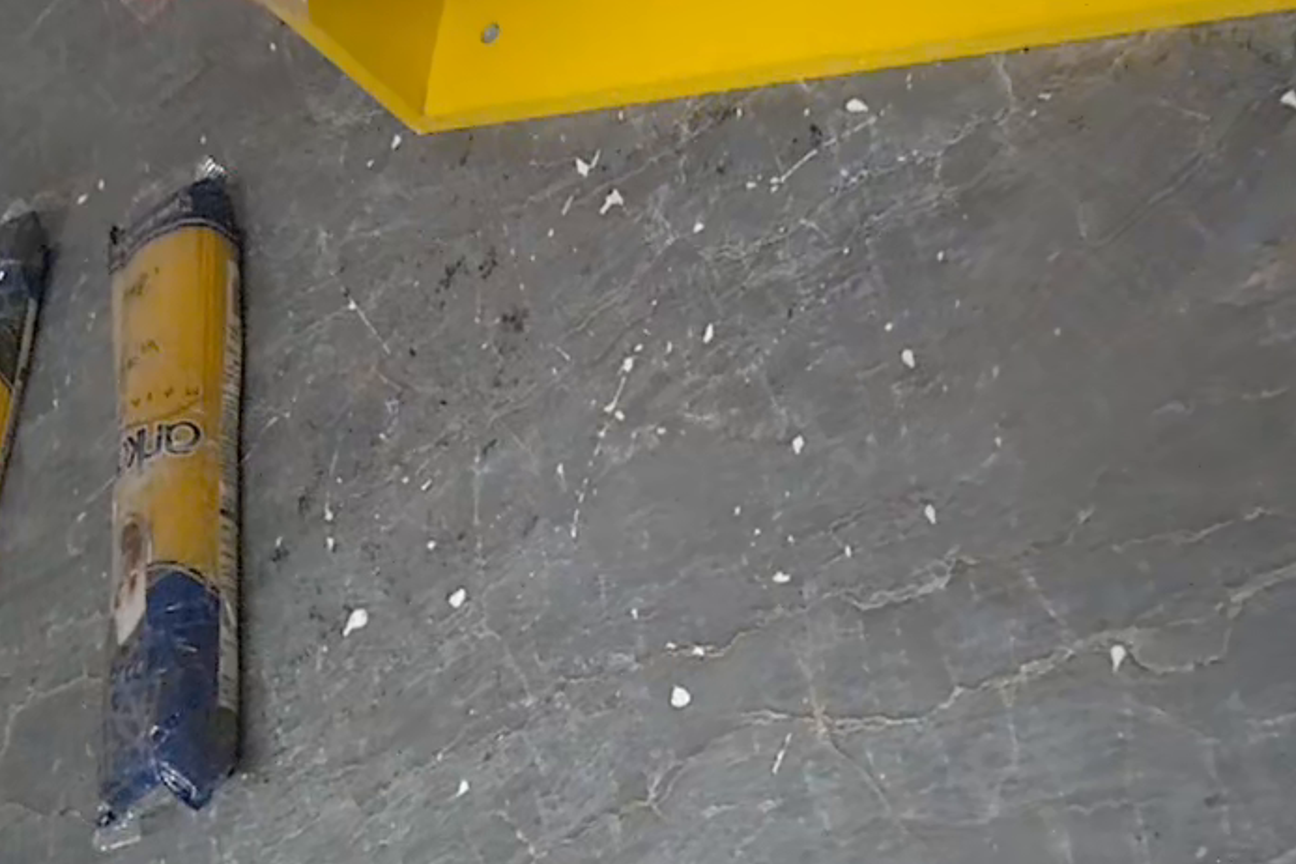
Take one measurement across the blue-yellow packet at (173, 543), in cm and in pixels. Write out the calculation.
Actual span ~ 27.1 cm
Endpoints: (169, 796), (181, 185)
Span in the image = sqrt((181 - 169)**2 + (796 - 185)**2) = 611 px
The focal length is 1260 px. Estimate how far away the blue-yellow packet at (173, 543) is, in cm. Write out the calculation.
Depth = focal length * actual span / span in the image = 1260 * 27.1 / 611 = 55.9 cm
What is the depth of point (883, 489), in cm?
45.0
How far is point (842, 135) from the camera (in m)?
0.50
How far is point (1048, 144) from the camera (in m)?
0.46
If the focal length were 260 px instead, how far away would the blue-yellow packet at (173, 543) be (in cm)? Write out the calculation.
Depth = focal length * actual span / span in the image = 260 * 27.1 / 611 = 11.5 cm
